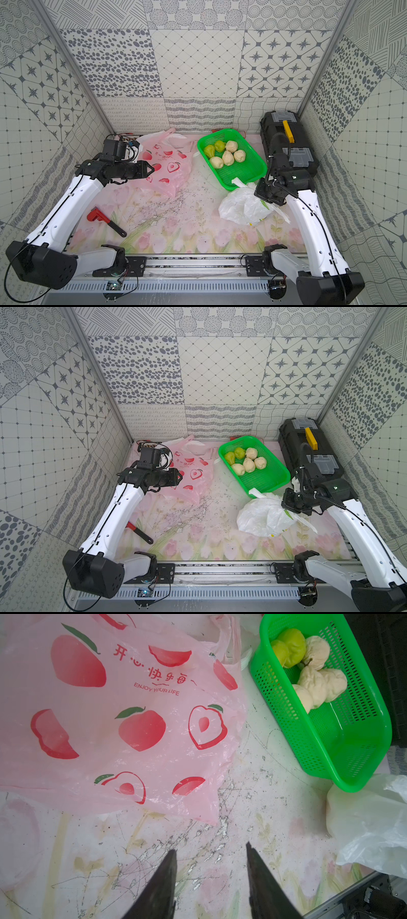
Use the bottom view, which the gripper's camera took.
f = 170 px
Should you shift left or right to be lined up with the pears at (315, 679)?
Right
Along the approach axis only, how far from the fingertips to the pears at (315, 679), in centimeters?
Around 35.6 cm
